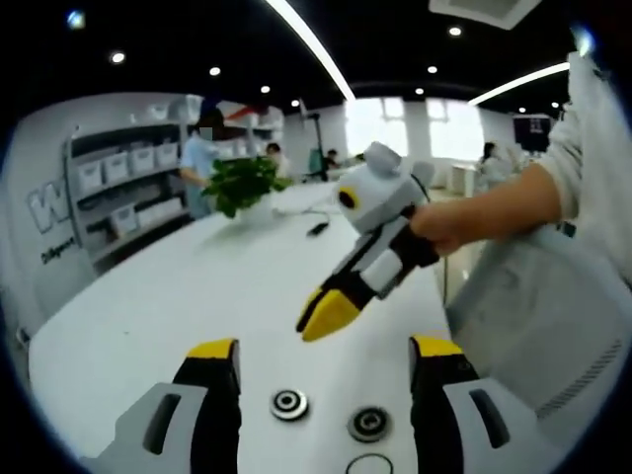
Question: What's the range from the camera to pixel 323,195?
Answer: 4.3 feet

Question: Give the range difference of pixel 374,122 relative to pixel 191,282.
Answer: 13.1 feet

Question: From where this photo was taken, how far away is pixel 339,421?
Answer: 0.5 feet

Question: Can you tell how far pixel 378,94 is from the camera?
Answer: 13.5 feet

Question: Estimate, in the real 3D scene, the distance from pixel 385,109 to pixel 374,122.
Answer: 1.6 feet

Question: Is the separation between pixel 385,109 and the camera under 21 feet?
Answer: yes

Question: How far from the camera would you say pixel 496,305 is?
Answer: 0.7 feet

